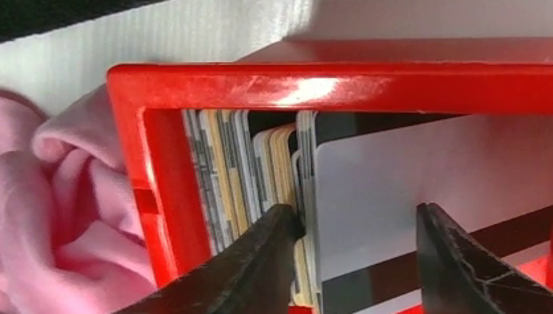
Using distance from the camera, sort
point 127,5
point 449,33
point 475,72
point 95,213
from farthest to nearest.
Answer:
1. point 95,213
2. point 449,33
3. point 127,5
4. point 475,72

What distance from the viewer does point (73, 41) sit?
24.8 centimetres

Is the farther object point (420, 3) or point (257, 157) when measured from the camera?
point (420, 3)

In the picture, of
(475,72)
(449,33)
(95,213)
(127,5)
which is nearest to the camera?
(475,72)

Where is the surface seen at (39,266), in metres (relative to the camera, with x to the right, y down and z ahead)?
(-0.076, 0.036, 0.198)

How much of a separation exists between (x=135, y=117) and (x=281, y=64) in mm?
41

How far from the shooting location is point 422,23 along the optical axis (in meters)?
0.184

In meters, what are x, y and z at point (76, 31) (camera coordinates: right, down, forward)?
(-0.080, -0.051, 0.246)

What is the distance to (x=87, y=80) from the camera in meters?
0.253

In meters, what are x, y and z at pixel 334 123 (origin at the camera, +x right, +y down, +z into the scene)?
(0.014, -0.008, 0.134)

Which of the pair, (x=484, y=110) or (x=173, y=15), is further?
(x=173, y=15)

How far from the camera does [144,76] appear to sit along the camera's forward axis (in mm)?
144

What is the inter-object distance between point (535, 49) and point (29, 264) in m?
0.173

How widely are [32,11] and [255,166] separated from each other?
0.062 meters

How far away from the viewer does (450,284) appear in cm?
9.3

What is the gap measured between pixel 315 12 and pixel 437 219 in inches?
3.99

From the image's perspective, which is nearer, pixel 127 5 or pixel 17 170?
pixel 127 5

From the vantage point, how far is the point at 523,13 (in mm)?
170

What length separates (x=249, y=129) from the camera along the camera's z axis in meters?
0.144

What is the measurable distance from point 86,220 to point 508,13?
6.37 inches

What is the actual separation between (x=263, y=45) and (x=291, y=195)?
83mm

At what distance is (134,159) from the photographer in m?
0.155

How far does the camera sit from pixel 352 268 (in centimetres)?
15.1
